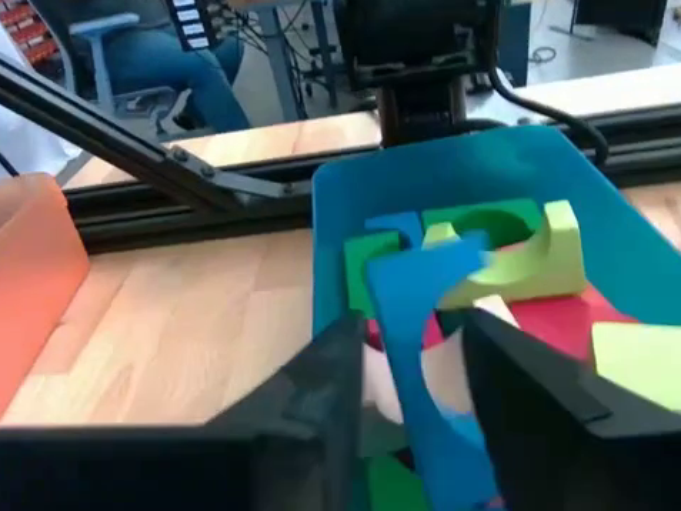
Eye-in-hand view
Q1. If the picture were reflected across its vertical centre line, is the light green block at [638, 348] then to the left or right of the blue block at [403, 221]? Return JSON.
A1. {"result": "left"}

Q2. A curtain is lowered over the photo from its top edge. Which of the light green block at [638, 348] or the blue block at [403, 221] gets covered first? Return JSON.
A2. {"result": "the blue block"}

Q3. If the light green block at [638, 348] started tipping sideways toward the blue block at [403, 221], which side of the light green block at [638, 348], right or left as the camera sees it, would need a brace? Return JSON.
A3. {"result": "left"}

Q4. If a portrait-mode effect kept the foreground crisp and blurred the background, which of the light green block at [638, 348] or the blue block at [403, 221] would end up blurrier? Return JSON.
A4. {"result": "the blue block"}

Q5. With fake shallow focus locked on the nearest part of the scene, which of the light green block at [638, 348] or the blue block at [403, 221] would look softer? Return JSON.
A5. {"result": "the blue block"}

